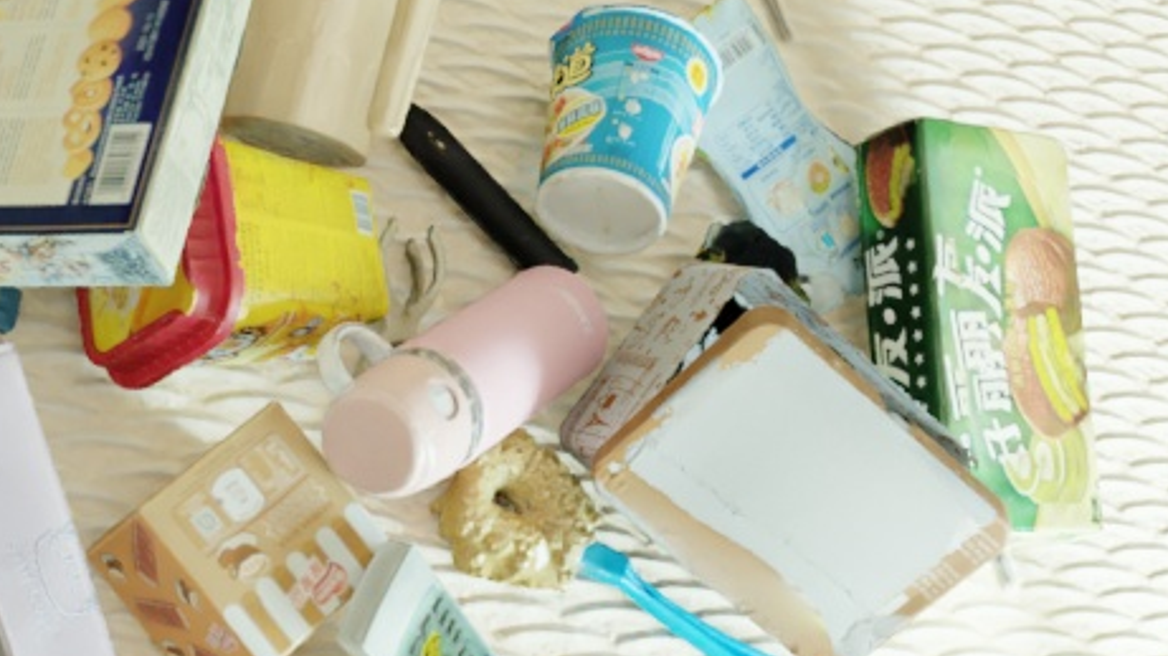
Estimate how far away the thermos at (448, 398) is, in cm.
113.6
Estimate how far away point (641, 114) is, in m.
1.198
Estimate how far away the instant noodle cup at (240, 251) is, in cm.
112.0
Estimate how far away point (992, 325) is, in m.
1.295
